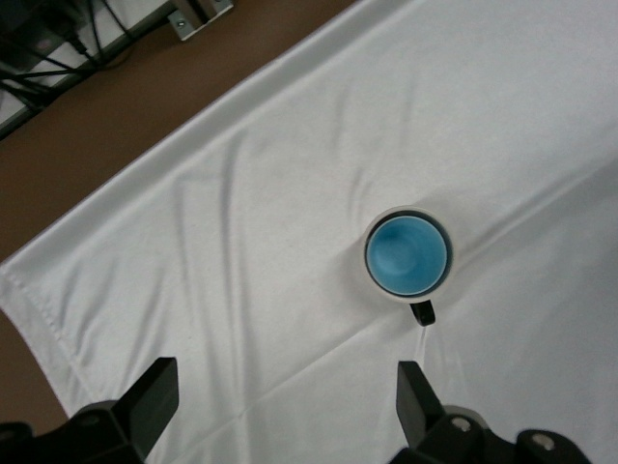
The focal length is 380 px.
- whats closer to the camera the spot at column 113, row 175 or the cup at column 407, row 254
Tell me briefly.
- Going with the cup at column 407, row 254.
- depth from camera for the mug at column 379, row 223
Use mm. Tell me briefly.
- Its depth is about 369 mm.
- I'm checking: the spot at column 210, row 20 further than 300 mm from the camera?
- yes
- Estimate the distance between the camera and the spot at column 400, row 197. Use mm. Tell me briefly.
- That's 448 mm.
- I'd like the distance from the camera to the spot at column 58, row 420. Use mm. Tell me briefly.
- Roughly 496 mm.
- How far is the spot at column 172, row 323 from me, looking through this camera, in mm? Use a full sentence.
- The camera is 478 mm from the spot at column 172, row 323.
